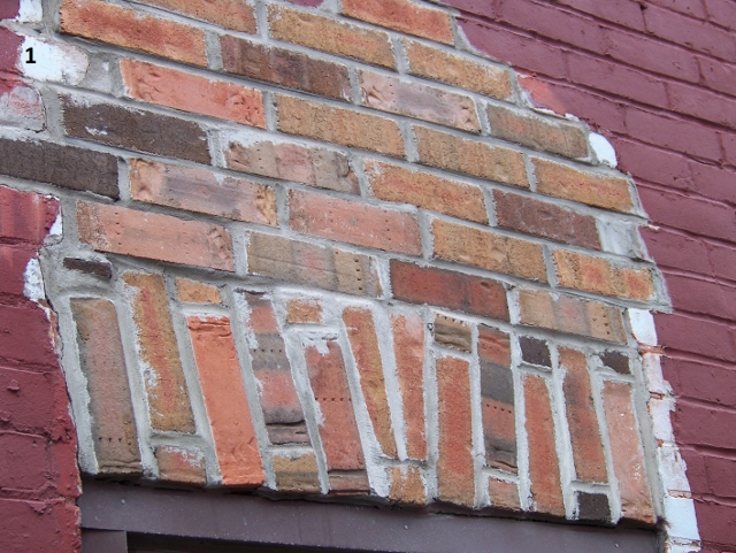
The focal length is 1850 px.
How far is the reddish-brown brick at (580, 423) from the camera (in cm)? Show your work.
Edge pixels: (570, 349), (592, 481)
True span ~ 18.3 cm
Apparent span = sqrt((592 - 570)**2 + (481 - 349)**2) = 134 px
Distance = focal length * true span / apparent span = 1850 * 18.3 / 134 = 252.6 cm
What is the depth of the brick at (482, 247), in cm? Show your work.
Edge pixels: (434, 238), (545, 264)
True span ~ 15.6 cm
Apparent span = sqrt((545 - 434)**2 + (264 - 238)**2) = 114 px
Distance = focal length * true span / apparent span = 1850 * 15.6 / 114 = 253.2 cm
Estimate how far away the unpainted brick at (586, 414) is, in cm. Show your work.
Edge pixels: (571, 348), (593, 482)
True span ~ 18.4 cm
Apparent span = sqrt((593 - 571)**2 + (482 - 348)**2) = 136 px
Distance = focal length * true span / apparent span = 1850 * 18.4 / 136 = 250.3 cm
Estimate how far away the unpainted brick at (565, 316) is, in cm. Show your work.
Edge pixels: (518, 303), (624, 325)
True span ~ 15.5 cm
Apparent span = sqrt((624 - 518)**2 + (325 - 303)**2) = 108 px
Distance = focal length * true span / apparent span = 1850 * 15.5 / 108 = 265.5 cm
